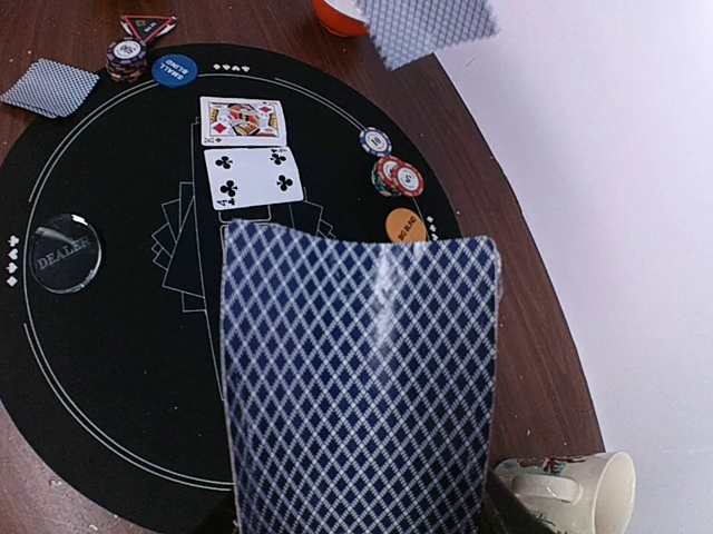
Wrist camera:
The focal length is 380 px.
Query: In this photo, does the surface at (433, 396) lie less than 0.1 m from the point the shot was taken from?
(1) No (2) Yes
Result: 2
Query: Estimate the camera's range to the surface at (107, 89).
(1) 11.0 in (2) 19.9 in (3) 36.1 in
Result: 1
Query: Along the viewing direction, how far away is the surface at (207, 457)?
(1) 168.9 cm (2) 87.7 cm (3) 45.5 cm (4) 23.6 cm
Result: 4
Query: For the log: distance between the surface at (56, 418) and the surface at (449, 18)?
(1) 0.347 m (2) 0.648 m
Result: 1
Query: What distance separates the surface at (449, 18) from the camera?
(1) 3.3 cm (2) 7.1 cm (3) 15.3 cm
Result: 3
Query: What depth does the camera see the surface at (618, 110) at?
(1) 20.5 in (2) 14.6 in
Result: 2
